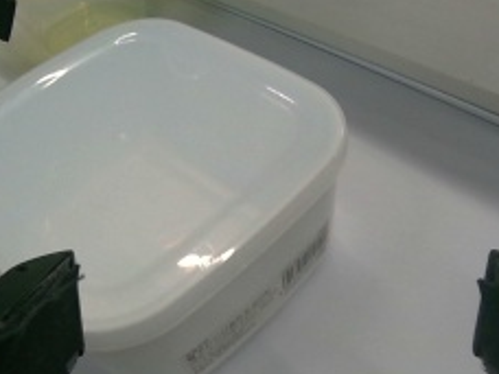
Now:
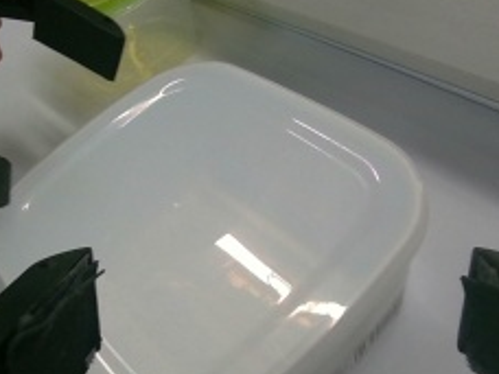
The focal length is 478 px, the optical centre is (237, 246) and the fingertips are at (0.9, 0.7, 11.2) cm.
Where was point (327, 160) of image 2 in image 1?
[258, 98]
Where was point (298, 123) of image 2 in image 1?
[234, 71]
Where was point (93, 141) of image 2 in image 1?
[31, 90]
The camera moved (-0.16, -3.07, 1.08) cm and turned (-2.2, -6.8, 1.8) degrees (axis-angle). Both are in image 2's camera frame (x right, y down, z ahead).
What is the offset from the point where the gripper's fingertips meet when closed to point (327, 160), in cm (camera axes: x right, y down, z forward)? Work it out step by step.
Match in image 1: (258, 98)
Lens distortion: small
With the camera's turn undone = (258, 98) rotated by (2.2, 6.8, -1.8) degrees = (311, 74)
Parallax in y = 74 - 160 = -86 px
Pixels from centre = 74 - 246 = -172 px
Depth = (focal length × move down - pixels from centre × move ahead) / parallax = (478 × (-3.07) - (-172) × 1.08) / (-86) = (-1467.46 - (-185.76)) / (-86) = -1281.7 / (-86) = 14.9 cm
Right of the camera = (x - centre x) × depth / focal length = (327 - 237) × 14.9 / 478 = 2.8 cm
Down from the camera = (y - centre y) × depth / focal length = (160 - 246) × 14.9 / 478 = -2.7 cm
Offset = (right, down, depth) - fingertips = (2.8, -2.7, 14.9) - (0.9, 0.7, 11.2) = (1.9, -3.4, 3.7) cm
Is that point where the fingertips would close? no
